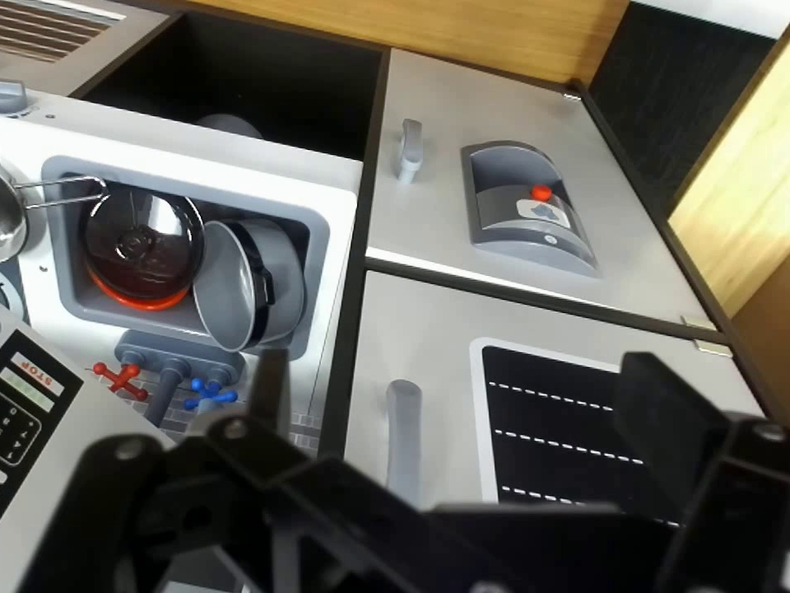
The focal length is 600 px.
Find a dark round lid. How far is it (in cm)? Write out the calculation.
Position in the image: (144, 231)
Edges: (83, 235), (201, 254)
Apparent size = √((201 − 83)² + (254 − 235)²) = 120 px
Physical size ≈ 11.2 cm
Distance = focal length × physical size / apparent size = 600 × 11.2 / 120 = 56.0 cm
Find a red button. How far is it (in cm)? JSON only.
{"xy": [539, 192], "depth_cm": 52.1}
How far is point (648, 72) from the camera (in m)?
1.32
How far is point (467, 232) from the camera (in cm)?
50.6
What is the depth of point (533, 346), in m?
0.41
